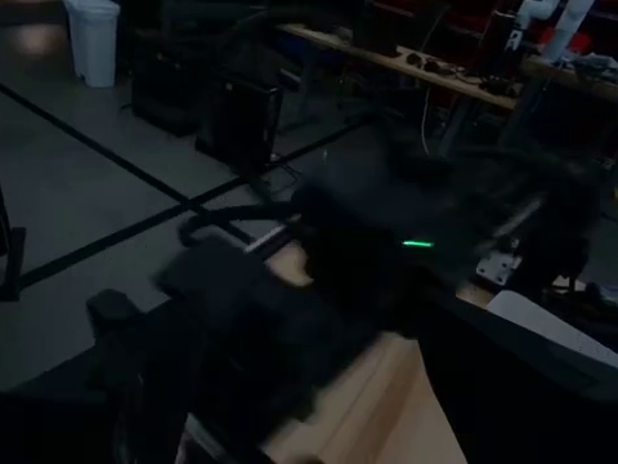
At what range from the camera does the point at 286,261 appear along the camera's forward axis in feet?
2.244

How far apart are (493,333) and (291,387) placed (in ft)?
0.452

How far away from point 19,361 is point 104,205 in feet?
3.117

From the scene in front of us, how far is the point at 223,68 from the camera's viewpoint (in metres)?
2.512

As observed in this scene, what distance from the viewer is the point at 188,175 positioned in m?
2.452

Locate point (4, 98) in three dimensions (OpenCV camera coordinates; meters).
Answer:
(-2.107, -0.925, 2.699)

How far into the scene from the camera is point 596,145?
2.814 m

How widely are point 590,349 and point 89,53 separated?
3.544 m

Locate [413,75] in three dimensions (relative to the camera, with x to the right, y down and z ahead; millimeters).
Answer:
(624, -938, 2562)

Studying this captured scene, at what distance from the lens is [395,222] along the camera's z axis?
0.197 metres

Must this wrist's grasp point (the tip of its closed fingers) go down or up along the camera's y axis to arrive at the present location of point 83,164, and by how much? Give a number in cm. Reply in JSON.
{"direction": "up", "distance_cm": 40.8}

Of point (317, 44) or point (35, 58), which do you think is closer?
point (317, 44)

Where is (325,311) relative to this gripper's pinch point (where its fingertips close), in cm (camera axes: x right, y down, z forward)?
(0.7, 2.0, 10.3)

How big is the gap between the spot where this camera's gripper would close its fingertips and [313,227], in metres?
0.099

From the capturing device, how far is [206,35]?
3.403 metres

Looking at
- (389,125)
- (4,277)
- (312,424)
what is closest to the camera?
(312,424)

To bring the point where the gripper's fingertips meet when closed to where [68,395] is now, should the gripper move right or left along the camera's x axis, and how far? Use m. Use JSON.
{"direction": "left", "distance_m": 0.032}

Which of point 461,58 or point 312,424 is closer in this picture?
point 312,424

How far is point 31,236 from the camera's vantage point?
5.700 ft

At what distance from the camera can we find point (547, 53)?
2246 mm

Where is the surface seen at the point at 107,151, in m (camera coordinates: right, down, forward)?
(-1.239, -0.496, 2.464)

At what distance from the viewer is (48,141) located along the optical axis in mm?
2397

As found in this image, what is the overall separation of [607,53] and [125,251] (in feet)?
8.399

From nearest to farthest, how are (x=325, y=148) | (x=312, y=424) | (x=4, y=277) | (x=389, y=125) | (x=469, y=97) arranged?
(x=312, y=424) < (x=4, y=277) < (x=469, y=97) < (x=325, y=148) < (x=389, y=125)

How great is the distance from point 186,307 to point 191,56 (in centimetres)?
287.4

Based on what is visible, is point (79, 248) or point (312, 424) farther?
point (79, 248)

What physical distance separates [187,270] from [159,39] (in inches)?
120.69
